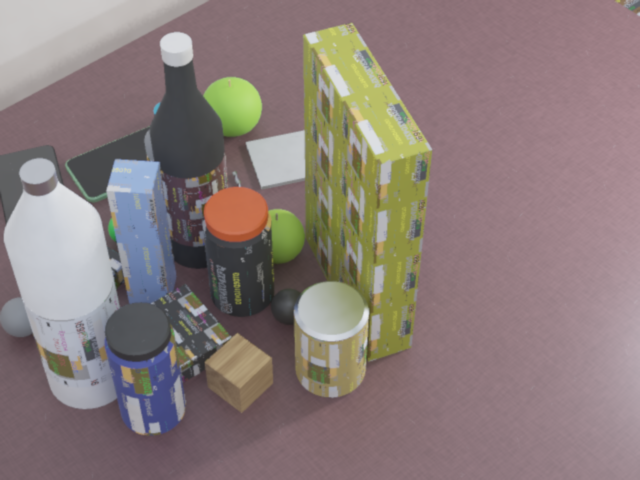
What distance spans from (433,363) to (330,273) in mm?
152

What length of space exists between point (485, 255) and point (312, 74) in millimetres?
338

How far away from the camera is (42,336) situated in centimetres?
113.3

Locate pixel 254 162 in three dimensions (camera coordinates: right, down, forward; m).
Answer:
(-0.080, -0.095, 1.441)

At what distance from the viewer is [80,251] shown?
104.7 centimetres

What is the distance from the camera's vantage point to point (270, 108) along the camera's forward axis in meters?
1.51

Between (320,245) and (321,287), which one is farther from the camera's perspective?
(320,245)

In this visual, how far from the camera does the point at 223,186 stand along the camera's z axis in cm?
126.9

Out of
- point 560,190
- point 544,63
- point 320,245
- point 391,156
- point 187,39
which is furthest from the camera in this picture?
point 544,63

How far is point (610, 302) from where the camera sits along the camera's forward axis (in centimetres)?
130.9

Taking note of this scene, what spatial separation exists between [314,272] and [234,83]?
270 mm

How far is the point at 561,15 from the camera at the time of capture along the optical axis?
1632mm

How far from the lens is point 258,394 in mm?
1224

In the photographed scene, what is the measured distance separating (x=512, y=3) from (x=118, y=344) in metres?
0.84

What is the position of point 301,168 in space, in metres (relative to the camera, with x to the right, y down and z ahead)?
(-0.023, -0.087, 1.434)

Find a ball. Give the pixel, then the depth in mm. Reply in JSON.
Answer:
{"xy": [15, 318], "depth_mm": 1247}

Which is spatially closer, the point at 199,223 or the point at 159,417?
the point at 159,417

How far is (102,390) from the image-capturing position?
120.2cm
